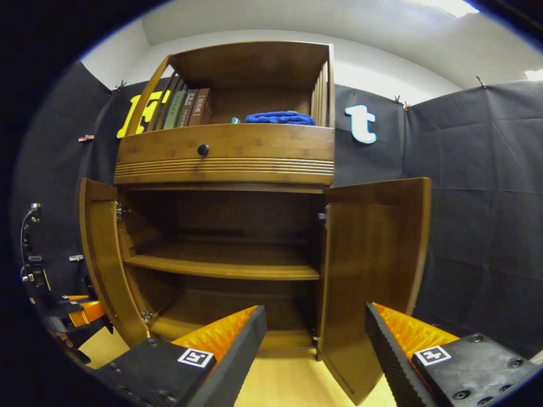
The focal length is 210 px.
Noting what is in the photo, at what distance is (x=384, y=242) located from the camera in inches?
8.38

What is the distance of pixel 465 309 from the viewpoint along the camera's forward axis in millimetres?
469

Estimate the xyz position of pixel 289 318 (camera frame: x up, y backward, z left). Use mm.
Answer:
(-478, -643, -46)

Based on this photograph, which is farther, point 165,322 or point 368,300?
point 165,322

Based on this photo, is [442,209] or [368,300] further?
[442,209]

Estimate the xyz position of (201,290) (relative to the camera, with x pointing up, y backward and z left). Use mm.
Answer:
(-427, -817, 334)

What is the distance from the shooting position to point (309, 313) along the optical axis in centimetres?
67.7

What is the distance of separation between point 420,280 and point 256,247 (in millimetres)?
600

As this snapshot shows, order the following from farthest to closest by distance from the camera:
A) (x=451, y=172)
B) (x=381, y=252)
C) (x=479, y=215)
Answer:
(x=451, y=172)
(x=479, y=215)
(x=381, y=252)

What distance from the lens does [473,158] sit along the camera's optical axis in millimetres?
573

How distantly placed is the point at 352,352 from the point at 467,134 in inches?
44.23

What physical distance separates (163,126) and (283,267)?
64.4 cm

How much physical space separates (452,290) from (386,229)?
0.881 m

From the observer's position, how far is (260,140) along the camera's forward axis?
1.384 feet

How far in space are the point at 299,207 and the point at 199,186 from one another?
1.585ft

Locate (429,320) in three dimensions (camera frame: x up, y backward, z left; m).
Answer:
(-0.692, -0.658, -0.780)

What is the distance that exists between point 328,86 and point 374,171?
29.29 inches

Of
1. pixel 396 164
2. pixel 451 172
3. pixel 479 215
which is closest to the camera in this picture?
pixel 479 215

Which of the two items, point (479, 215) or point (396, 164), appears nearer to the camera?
point (479, 215)

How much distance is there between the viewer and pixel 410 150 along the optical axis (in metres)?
1.035

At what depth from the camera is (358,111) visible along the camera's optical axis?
1049 mm

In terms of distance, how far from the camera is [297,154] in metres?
0.422

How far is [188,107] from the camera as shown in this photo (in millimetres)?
627
